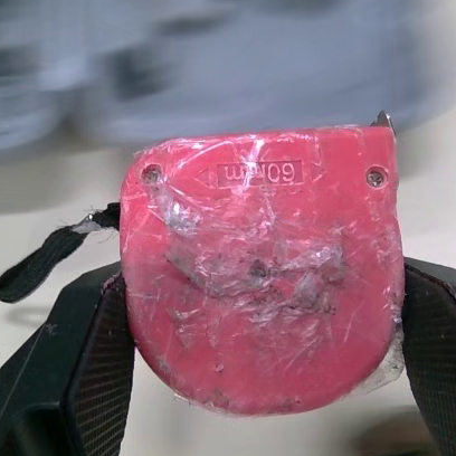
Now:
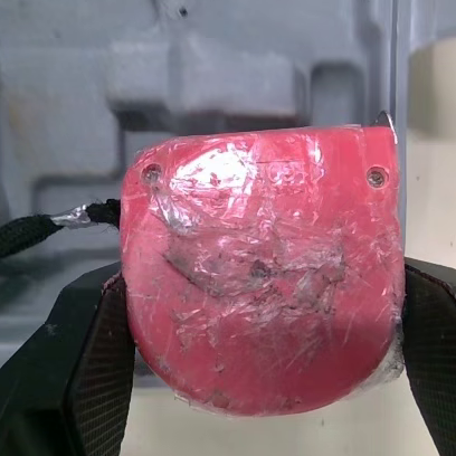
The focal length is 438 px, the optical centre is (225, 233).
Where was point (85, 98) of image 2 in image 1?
out of view
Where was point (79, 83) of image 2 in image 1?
out of view
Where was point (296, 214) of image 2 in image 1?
moved
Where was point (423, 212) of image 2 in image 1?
[455, 40]
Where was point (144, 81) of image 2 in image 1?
out of view
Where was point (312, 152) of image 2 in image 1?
moved
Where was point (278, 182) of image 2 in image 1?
moved
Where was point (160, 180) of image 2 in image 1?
moved
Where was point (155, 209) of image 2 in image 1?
moved
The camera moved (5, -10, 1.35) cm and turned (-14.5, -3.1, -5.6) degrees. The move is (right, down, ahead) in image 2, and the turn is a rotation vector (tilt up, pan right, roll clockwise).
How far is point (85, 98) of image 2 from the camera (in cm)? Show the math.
Same point in image 1: out of view, so can't triangulate
Depth by eye: about 11.3 cm
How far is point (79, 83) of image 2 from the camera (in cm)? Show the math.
Same point in image 1: out of view, so can't triangulate
Depth by eye: about 11.2 cm
